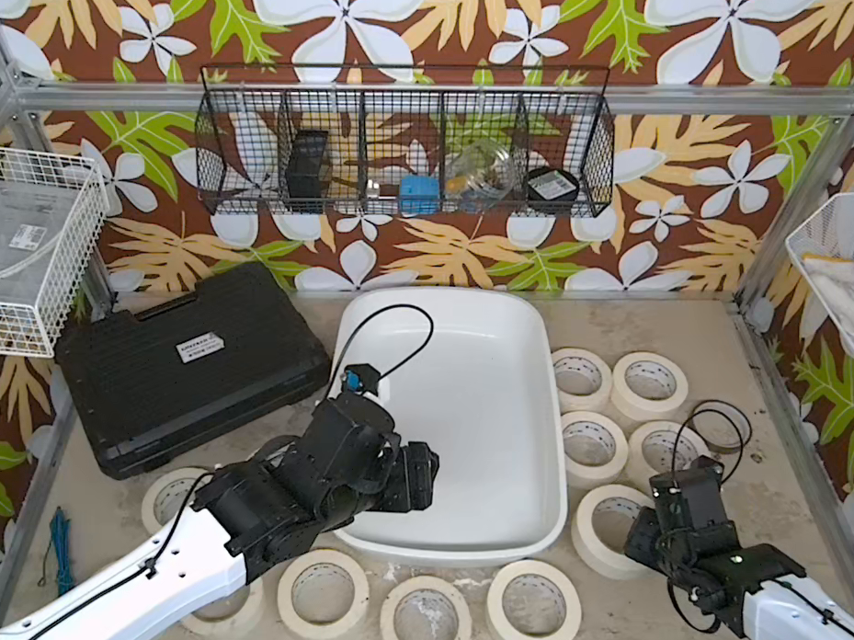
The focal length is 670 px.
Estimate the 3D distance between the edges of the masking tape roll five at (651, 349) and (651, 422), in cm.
12.0
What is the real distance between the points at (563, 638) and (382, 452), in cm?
42.8
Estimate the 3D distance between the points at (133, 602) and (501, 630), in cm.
50.9
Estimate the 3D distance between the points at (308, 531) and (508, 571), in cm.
43.7
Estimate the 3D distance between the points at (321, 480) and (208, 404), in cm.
49.9
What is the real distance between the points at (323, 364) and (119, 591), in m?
0.616
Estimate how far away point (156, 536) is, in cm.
49.3
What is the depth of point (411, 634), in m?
0.856
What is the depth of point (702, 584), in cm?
62.6
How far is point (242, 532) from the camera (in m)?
0.502
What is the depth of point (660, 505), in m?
0.708
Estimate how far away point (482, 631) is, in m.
0.858
